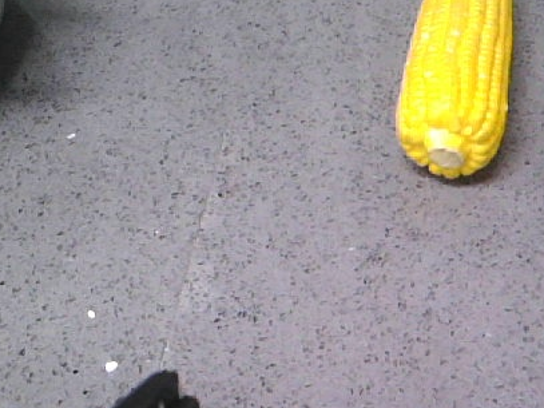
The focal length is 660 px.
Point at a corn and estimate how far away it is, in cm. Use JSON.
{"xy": [451, 109], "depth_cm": 28.9}
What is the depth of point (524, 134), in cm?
33.9
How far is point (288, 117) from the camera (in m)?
0.350
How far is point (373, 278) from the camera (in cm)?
29.5
